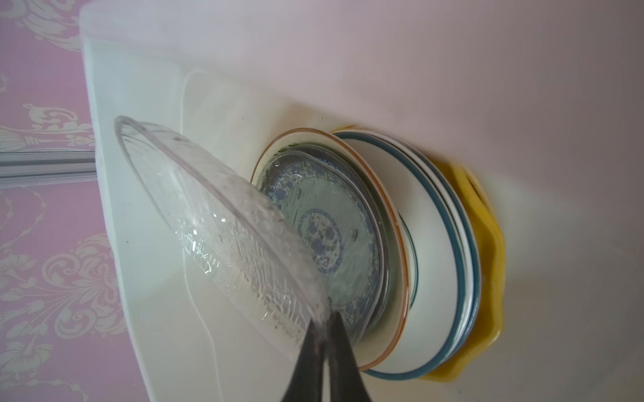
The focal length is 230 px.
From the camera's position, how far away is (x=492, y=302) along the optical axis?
0.417 ft

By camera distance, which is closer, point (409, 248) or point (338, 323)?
point (338, 323)

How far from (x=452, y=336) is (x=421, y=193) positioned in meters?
0.08

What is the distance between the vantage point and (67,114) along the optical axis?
13.01 inches

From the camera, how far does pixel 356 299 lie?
0.569ft

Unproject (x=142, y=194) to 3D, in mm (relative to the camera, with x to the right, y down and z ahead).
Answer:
(-145, -1, 180)

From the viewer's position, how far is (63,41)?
24.7 centimetres

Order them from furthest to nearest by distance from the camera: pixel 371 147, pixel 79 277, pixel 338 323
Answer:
pixel 79 277 → pixel 371 147 → pixel 338 323

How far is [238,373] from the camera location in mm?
184

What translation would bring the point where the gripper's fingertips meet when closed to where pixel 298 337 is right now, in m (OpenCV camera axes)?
(-0.014, 0.027, 0.037)

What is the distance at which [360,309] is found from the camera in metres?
0.17

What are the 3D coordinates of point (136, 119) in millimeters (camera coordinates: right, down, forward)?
(-130, -49, 156)

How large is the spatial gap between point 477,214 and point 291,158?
0.14 m

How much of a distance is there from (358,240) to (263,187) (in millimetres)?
107

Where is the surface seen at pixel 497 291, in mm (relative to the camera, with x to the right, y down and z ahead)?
(97, 50, 126)

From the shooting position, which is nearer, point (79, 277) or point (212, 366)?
point (212, 366)

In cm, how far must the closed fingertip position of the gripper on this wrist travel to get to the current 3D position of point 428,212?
8.1

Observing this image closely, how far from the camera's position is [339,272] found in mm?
186

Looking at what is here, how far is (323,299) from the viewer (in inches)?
3.58

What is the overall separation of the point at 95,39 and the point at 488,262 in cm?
23.7

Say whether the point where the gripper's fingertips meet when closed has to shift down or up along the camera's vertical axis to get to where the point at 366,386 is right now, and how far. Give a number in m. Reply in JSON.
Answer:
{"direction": "down", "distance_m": 0.103}

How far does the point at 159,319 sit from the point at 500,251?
0.27m

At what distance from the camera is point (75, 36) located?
24.7cm

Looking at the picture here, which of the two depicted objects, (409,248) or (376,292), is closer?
(409,248)

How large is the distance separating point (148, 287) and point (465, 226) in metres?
0.26

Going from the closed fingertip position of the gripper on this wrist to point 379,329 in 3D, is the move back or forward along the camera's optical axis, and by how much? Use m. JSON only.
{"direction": "forward", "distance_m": 0.060}

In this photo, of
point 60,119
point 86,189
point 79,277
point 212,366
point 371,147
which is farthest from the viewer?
point 86,189
